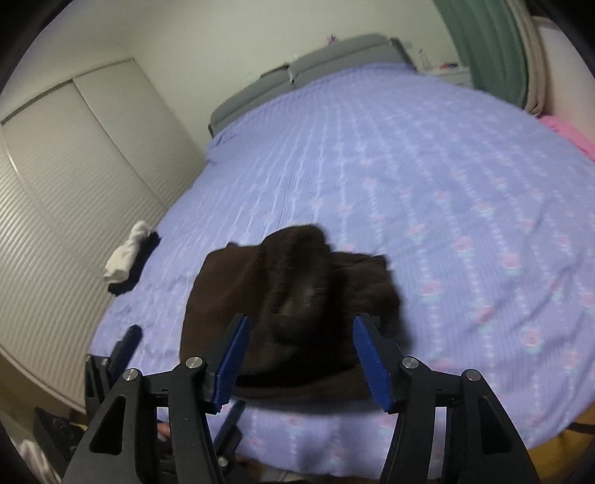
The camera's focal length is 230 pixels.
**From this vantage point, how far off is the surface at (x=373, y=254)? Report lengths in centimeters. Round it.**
Somewhere near 26 cm.

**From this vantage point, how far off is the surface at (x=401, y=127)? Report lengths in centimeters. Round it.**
Somewhere near 44 cm.

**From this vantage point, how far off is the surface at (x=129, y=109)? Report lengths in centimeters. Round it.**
Somewhere near 141 cm.

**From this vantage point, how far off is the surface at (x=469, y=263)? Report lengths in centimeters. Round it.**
Somewhere near 19 cm.

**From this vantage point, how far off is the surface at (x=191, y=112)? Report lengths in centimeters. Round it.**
Somewhere near 194 cm.

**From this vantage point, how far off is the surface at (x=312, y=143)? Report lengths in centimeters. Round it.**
Somewhere near 62 cm.

